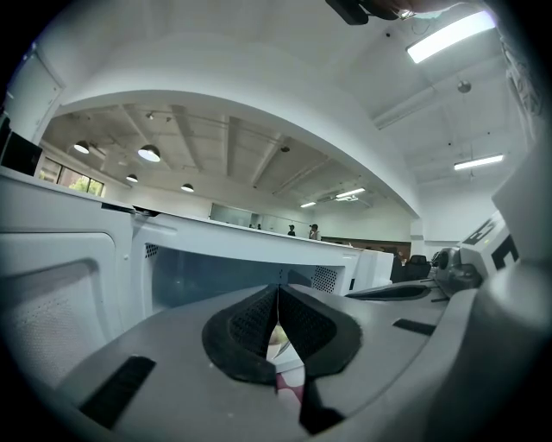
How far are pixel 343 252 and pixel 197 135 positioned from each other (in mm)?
4796

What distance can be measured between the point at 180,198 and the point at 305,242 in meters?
6.176

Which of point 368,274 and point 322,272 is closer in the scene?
point 368,274

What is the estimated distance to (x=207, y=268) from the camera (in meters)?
0.336

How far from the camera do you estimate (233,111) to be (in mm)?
1087

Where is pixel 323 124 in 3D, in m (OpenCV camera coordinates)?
(0.585, -1.187, 1.350)

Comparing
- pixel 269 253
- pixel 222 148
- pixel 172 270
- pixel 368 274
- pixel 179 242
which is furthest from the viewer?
pixel 222 148

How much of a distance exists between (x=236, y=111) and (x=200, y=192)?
4934 millimetres

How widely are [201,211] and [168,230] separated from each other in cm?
592.3

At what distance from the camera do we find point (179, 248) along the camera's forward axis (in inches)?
4.32

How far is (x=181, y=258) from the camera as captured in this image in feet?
0.941

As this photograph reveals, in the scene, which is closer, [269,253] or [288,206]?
[269,253]

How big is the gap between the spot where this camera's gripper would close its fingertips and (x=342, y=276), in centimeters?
15.1

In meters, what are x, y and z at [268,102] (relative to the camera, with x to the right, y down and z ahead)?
(-0.084, -1.260, 1.106)

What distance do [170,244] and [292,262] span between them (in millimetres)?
139

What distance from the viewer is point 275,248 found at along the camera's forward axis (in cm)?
15.1

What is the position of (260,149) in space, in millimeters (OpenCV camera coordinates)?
(-497, -2241, 3817)

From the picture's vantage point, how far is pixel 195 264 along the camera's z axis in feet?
1.056

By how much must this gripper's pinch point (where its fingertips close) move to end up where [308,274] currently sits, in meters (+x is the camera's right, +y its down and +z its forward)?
(0.067, 0.076, 0.180)

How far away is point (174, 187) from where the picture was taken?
15.155 feet

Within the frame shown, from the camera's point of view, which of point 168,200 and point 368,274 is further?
point 168,200

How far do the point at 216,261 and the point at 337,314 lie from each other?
1.201ft

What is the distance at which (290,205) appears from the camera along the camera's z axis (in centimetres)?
620.1

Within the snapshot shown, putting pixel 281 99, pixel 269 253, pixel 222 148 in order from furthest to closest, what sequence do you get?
pixel 222 148 > pixel 281 99 > pixel 269 253

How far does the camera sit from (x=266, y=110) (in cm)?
108.6

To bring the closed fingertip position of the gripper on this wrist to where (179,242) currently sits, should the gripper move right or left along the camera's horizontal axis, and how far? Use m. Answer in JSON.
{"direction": "left", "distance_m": 0.103}

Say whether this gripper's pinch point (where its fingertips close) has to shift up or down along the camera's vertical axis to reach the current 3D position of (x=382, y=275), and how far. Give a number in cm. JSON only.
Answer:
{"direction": "down", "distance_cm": 5.5}
